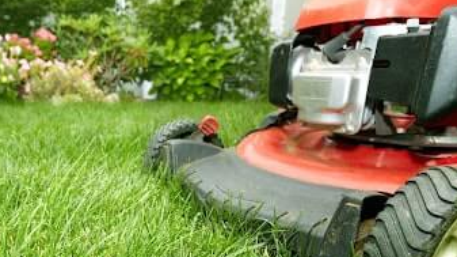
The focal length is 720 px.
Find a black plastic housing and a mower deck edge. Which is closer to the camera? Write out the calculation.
Black plastic housing: at (280, 75), depth ≈ 143.6 cm
Mower deck edge: at (277, 203), depth ≈ 119.6 cm
Comparison: 119.6 < 143.6
Closer to the camera: mower deck edge
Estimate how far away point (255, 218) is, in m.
1.187
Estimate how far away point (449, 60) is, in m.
1.082
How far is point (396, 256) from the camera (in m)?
0.978
